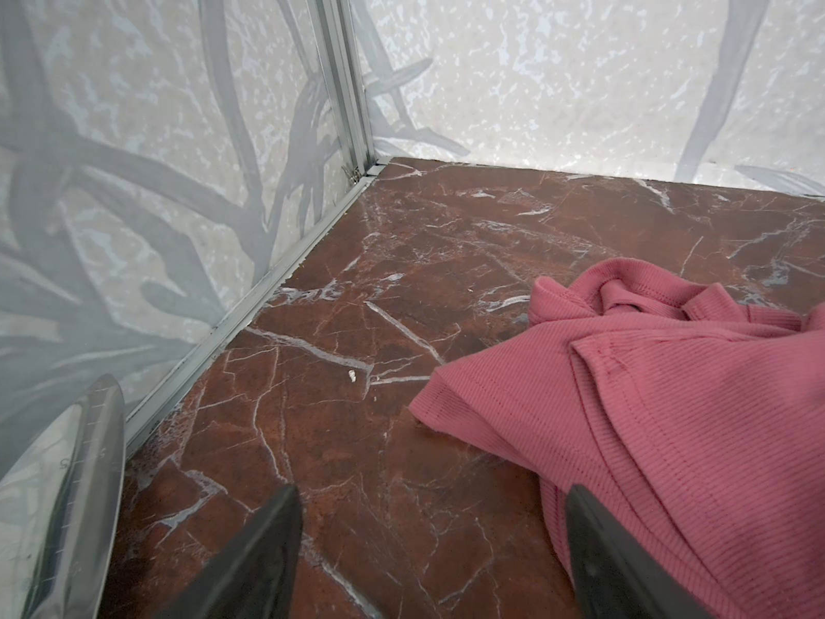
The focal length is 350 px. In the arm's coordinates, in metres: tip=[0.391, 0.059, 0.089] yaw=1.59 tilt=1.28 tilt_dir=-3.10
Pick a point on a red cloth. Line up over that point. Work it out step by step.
Red cloth: pixel (743, 424)
Going straight down, the gripper lands at: (446, 580)
Gap right in the picture ~ 0.110 m
Gap up in the picture ~ 0.029 m
Picture right, in the arm's axes = (cos(yaw), sin(yaw)) = (cos(1.59), sin(1.59)) = (-0.019, 1.000)
Picture up, in the arm's axes = (-sin(yaw), cos(yaw)) = (-1.000, -0.019)
Move = gap right * picture right + gap up * picture up = 0.110 * (-0.019, 1.000) + 0.029 * (-1.000, -0.019) = (-0.031, 0.109) m
Target = tip + move = (0.391, 0.059) + (-0.031, 0.109) = (0.360, 0.168) m
Distance to move = sqrt((-0.031)**2 + 0.109**2) = 0.113 m
Already lined up (within 0.02 m)? 0.113 >= 0.02, so no
